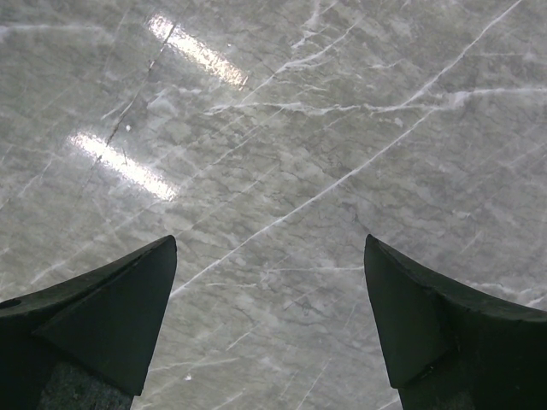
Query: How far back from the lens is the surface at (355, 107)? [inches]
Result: 11.2 in.
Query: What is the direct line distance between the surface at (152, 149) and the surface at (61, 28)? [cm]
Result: 11.6 cm.
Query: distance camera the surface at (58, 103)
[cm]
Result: 27.6 cm.
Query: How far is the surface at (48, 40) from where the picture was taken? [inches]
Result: 10.5 in.
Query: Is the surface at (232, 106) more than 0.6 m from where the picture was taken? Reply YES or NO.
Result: NO.
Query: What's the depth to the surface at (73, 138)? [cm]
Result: 28.2 cm.
